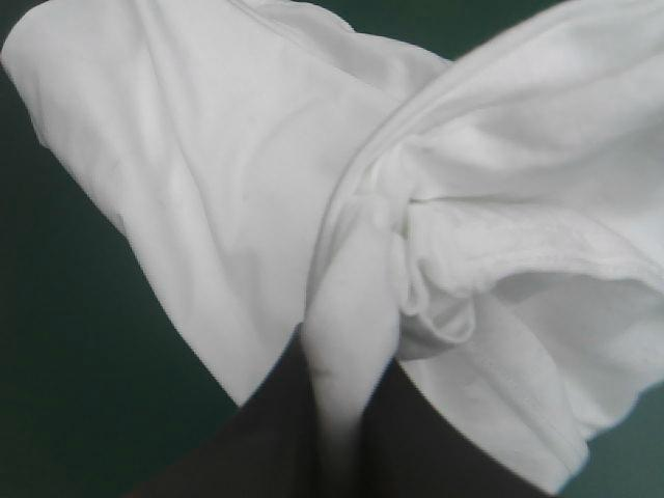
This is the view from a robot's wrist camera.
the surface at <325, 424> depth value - 92 mm
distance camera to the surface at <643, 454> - 218 mm
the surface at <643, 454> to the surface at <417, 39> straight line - 232 mm
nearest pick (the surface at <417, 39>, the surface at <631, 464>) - the surface at <631, 464>
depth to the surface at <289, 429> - 77 mm
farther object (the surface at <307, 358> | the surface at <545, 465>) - the surface at <545, 465>
